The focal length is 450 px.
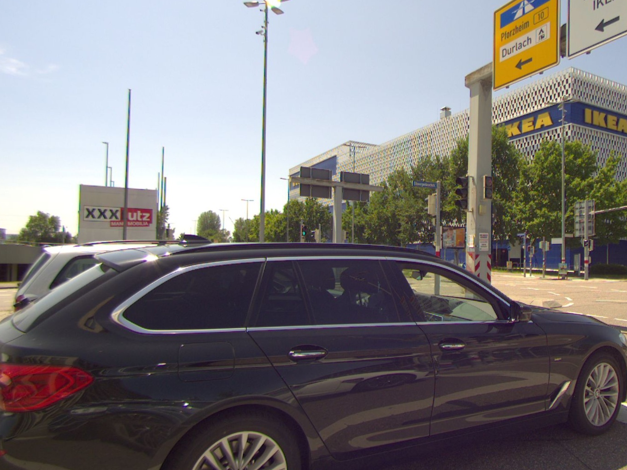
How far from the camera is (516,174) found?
59.0 metres

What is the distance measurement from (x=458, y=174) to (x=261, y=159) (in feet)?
47.0

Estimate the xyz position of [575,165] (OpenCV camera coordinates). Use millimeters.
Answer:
(30326, -7819, 49699)

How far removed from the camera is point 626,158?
69543 mm

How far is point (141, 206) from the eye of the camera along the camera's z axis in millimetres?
35673

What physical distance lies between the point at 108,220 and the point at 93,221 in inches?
36.7

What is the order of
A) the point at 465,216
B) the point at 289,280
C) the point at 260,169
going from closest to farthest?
1. the point at 289,280
2. the point at 465,216
3. the point at 260,169

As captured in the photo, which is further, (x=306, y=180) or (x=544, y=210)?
(x=544, y=210)

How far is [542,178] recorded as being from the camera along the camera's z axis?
165 feet

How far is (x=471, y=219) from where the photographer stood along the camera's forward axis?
11.0 meters

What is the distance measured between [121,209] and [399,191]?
56.2 m

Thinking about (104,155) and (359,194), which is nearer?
(359,194)

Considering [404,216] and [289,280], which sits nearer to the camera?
[289,280]

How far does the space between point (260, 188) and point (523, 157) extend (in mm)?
50764

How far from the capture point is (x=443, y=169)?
2815 inches

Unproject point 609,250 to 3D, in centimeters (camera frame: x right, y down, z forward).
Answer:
(4704, 235, 6716)

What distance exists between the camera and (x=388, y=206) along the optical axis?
77617mm

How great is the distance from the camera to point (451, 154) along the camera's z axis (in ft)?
211

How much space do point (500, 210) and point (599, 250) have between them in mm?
23881

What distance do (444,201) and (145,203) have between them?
44.8 m

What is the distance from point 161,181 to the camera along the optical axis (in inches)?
2153

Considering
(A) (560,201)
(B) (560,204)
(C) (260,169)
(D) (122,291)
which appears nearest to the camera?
(D) (122,291)

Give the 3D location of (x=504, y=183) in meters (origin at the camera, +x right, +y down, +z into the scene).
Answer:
(27.03, -7.01, 61.90)
